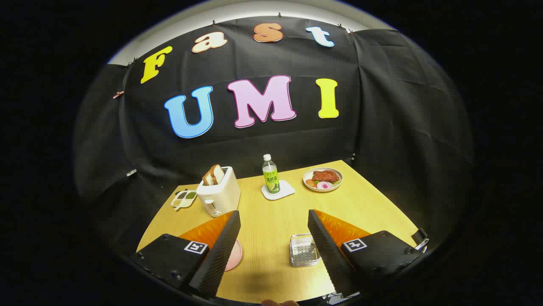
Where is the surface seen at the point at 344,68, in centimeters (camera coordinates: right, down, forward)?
(45.5, -67.9, 63.6)

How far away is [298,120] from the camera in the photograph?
777 millimetres

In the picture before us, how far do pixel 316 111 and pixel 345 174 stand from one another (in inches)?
17.53

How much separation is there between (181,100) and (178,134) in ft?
0.785

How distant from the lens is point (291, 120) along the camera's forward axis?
30.40 inches

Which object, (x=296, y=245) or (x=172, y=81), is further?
(x=172, y=81)

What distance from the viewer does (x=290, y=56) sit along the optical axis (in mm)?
581

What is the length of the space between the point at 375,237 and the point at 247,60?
0.876 metres

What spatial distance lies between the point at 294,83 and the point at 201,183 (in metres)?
0.745

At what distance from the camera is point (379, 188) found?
0.765 metres

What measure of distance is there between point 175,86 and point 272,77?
597mm

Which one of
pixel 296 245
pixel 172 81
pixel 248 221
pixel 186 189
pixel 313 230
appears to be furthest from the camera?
pixel 186 189

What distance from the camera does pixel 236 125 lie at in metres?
0.741

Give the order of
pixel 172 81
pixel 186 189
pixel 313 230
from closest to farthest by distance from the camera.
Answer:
pixel 313 230, pixel 172 81, pixel 186 189

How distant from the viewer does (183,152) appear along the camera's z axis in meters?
0.770

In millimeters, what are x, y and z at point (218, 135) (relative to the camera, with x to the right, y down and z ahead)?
(-333, -153, 755)

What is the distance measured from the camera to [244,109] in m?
0.703

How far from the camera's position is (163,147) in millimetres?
728

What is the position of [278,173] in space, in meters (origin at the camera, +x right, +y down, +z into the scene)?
(0.019, 0.102, 0.827)

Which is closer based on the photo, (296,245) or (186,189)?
(296,245)

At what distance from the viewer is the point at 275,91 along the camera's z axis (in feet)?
2.222

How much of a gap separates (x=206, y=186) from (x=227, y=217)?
43.0 centimetres

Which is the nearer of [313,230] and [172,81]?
[313,230]
